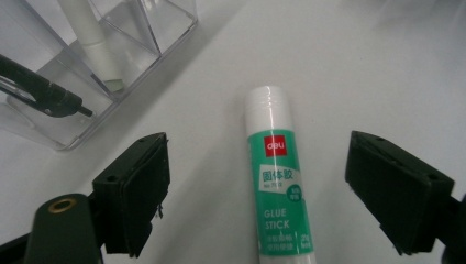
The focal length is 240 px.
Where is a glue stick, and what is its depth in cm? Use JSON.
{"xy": [284, 231], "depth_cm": 10.2}
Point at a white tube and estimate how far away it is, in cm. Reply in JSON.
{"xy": [106, 57], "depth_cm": 12.9}
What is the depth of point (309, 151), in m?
0.142
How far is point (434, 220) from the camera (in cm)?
6.2
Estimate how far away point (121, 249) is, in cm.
6.5
